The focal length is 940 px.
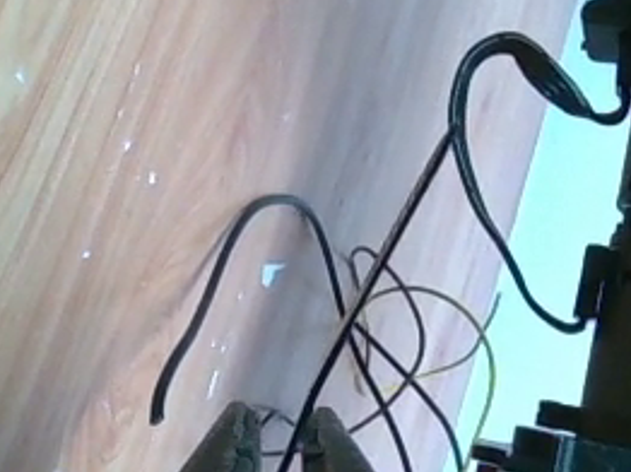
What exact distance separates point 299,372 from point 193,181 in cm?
12.7

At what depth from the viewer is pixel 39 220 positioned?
0.177 meters

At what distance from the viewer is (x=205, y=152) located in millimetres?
238

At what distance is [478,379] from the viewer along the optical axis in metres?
0.761

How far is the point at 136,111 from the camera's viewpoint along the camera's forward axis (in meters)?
0.203

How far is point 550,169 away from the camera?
0.821 m

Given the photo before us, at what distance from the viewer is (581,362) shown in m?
0.754

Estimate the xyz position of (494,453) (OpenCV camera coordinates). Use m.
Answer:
(0.038, 0.046, 0.196)

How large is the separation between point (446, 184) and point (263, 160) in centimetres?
24.8

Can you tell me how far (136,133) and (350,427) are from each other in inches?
9.90

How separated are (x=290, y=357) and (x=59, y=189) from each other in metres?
0.163

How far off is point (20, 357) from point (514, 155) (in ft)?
1.817

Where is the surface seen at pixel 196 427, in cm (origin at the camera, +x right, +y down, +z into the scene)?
(-3.4, 5.5, 26.5)

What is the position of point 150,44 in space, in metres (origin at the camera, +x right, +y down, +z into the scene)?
(-0.036, -0.041, 0.204)

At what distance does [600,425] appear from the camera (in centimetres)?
20.6

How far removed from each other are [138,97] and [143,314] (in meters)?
0.053

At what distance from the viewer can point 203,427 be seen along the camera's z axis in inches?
10.64

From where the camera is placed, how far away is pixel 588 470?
0.184 meters
